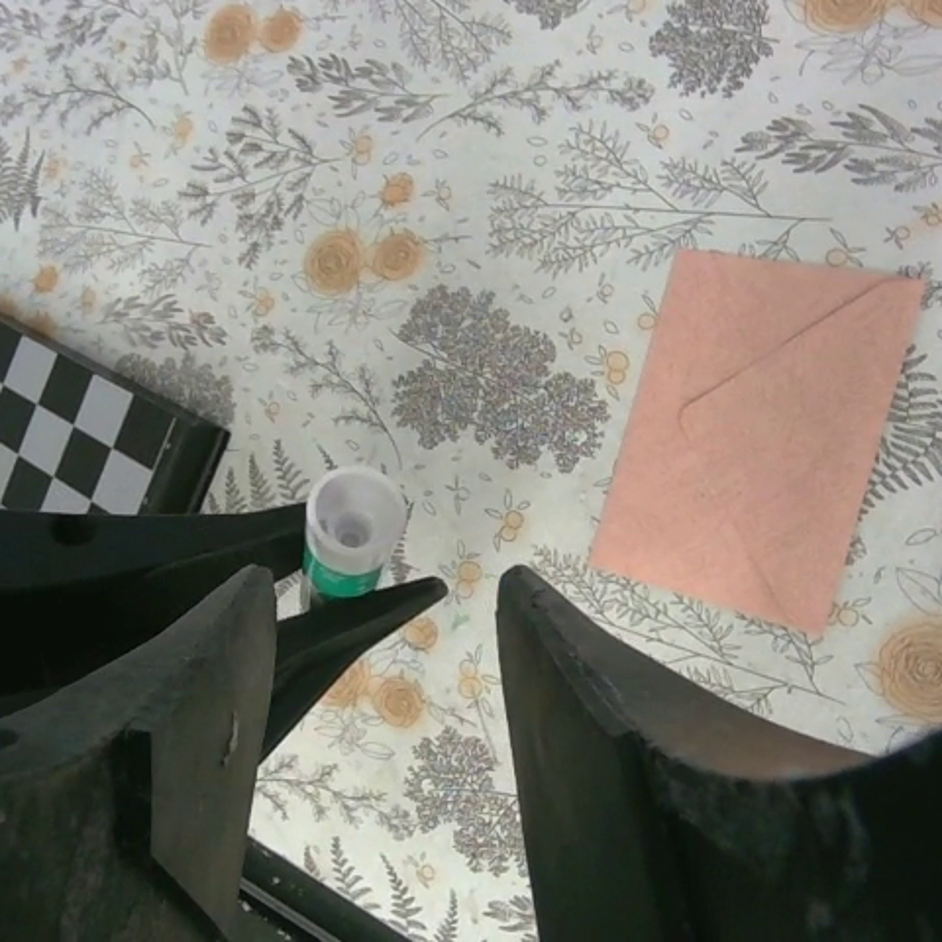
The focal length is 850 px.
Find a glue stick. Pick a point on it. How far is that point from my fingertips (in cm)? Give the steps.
Where the fingertips would meet: at (384, 585), depth ≈ 14.9 cm
Glue stick: at (354, 509), depth ≈ 17.5 cm
Forward = object depth - fingertip depth = 17.5 - 14.9 = 2.6 cm
Right of the fingertips ≈ -0.6 cm
Down from the fingertips ≈ -1.2 cm
Distance = √(forward² + right² + down²) = √(2.6² + (-0.6)² + (-1.2)²) = 2.9 cm
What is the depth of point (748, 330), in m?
0.400
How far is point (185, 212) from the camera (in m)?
0.553
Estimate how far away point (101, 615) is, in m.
0.187
